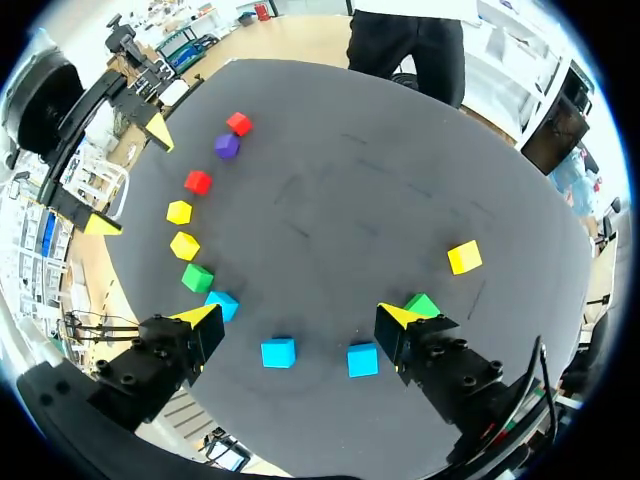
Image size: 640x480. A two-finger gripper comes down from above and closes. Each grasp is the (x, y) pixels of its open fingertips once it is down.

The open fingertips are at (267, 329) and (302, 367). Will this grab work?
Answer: Yes

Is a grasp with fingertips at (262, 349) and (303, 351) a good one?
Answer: Yes

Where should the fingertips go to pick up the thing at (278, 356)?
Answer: [[264, 327], [300, 373]]

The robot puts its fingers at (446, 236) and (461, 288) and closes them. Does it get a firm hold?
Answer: Yes

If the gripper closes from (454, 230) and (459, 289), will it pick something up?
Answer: Yes

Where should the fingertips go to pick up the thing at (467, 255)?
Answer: [[433, 248], [486, 267]]

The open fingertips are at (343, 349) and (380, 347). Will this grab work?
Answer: Yes

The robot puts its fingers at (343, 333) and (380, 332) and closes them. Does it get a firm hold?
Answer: No

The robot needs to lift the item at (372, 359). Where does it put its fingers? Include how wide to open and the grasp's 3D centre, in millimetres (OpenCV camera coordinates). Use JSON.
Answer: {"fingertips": [[339, 358], [384, 354]], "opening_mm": 52, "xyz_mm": [62, 139, 202]}

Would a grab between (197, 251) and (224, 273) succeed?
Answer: No

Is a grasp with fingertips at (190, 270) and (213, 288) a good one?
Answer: Yes

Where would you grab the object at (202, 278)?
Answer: [[192, 298], [212, 258]]

